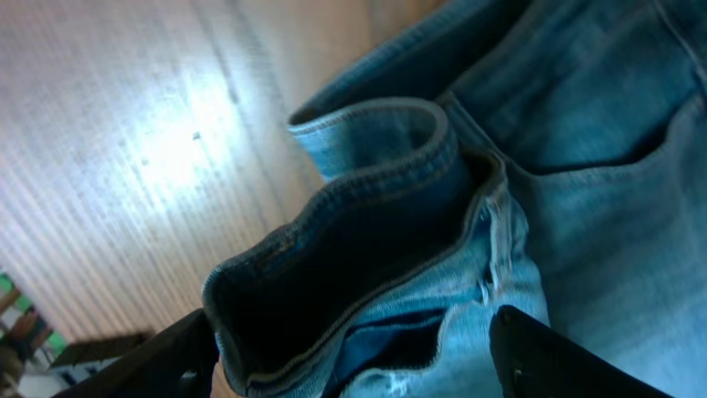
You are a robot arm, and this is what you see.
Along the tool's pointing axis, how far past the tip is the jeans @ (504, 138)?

Approximately 0.113 meters.

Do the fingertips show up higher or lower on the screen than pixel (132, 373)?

Higher.

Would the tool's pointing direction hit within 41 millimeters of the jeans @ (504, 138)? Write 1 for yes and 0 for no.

0

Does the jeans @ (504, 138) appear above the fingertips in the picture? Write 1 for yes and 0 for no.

1.

